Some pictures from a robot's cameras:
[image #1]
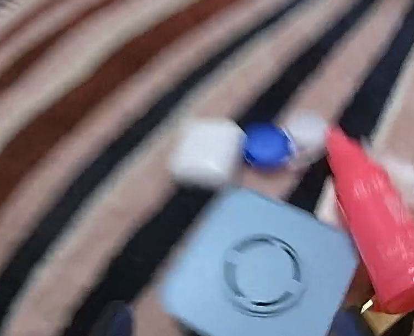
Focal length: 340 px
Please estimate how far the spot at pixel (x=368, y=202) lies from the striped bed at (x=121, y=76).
244 millimetres
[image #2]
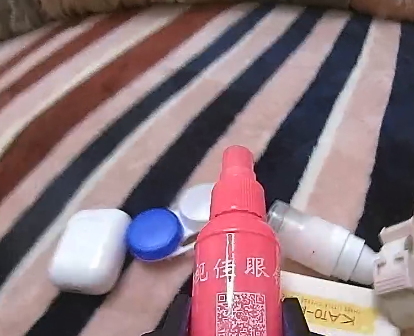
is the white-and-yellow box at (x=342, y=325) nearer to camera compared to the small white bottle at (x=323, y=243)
yes
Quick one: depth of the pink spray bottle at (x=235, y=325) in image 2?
90 millimetres
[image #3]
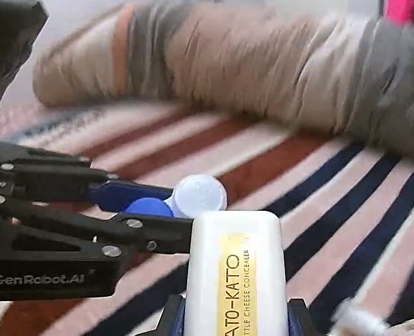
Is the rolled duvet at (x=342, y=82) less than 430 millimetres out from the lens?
no
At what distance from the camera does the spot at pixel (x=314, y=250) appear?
364 millimetres
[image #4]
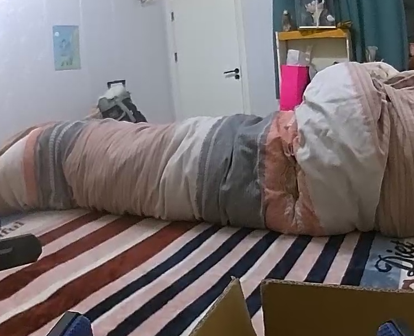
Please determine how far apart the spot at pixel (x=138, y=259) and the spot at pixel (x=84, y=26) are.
2775 millimetres
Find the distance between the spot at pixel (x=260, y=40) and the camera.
3152 millimetres
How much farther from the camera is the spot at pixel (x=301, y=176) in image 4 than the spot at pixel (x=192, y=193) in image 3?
471 millimetres
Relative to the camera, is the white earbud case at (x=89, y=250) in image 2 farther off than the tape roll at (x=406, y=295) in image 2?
yes
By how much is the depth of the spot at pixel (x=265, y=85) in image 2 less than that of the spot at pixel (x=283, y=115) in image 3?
363 millimetres
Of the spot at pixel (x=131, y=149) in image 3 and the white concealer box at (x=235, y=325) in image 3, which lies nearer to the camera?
the white concealer box at (x=235, y=325) in image 3
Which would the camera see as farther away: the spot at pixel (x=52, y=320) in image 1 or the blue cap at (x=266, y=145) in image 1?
the blue cap at (x=266, y=145) in image 1
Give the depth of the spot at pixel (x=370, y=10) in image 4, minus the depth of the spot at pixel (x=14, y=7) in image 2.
1847 millimetres
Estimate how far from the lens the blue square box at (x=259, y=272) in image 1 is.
153 millimetres
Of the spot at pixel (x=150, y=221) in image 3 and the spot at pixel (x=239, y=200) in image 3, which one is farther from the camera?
the spot at pixel (x=239, y=200) in image 3
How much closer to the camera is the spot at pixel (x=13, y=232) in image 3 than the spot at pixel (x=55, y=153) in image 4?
813 millimetres
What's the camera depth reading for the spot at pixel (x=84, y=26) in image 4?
2788 millimetres
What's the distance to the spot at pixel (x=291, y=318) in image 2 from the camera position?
94 millimetres
